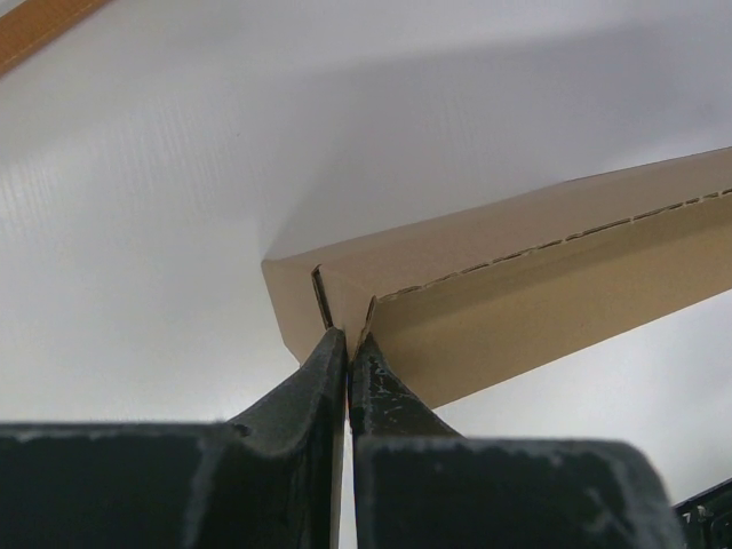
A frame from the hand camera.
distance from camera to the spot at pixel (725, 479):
0.47 meters
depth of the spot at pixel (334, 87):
0.35 meters
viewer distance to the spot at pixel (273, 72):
0.34 meters
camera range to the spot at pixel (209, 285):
0.33 meters
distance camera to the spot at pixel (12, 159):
0.30 meters
